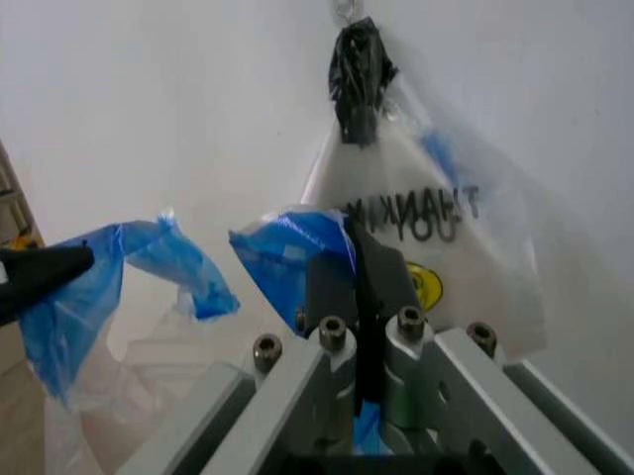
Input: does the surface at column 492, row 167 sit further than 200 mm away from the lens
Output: Yep
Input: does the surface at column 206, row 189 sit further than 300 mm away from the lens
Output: Yep
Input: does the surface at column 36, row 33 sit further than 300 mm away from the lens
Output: Yep
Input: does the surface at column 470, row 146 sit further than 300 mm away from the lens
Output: Yep
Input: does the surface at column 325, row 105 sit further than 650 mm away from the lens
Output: Nope
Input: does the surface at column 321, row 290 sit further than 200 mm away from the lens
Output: Nope
